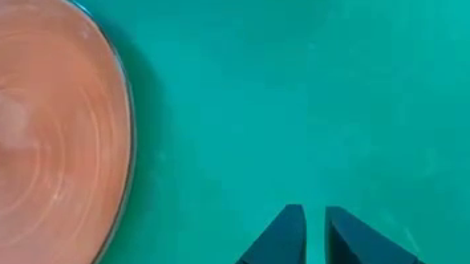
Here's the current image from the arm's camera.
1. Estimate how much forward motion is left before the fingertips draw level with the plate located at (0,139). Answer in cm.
Approx. 22.9 centimeters
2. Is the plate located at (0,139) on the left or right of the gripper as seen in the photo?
Left
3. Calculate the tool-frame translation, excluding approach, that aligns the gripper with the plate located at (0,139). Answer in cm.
Left: 23.8 centimeters, down: 5.6 centimeters
